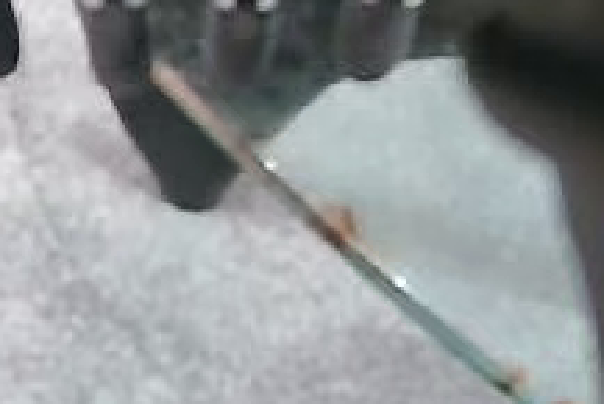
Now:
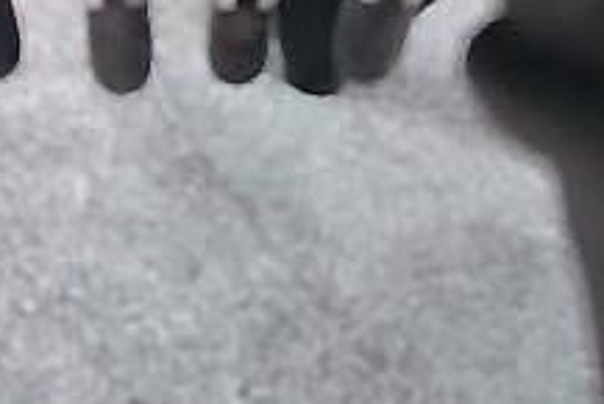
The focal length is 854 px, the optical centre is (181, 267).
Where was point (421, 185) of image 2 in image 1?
[300, 297]
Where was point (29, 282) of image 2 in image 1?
out of view
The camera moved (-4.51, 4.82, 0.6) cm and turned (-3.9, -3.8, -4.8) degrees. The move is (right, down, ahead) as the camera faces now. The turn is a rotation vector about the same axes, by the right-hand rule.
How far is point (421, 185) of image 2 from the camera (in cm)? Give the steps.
In image 1: (300, 297)
Lens distortion: small
Without the rotation = (300, 297) rotated by (3.9, 3.8, 4.8) degrees = (358, 251)
Parallax in y = 251 - 185 = 66 px
Pixels from centre = 251 - 267 = -16 px
Depth = (focal length · move down - pixels from centre · move ahead) / parallax = (854 · 4.82 - (-16) · 0.6) / 66 = (4116.28 - (-9.6)) / 66 = 4125.88 / 66 = 62.5 cm
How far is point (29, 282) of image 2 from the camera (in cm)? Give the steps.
In image 1: out of view, so can't triangulate
Depth by eye ≈ 61.1 cm
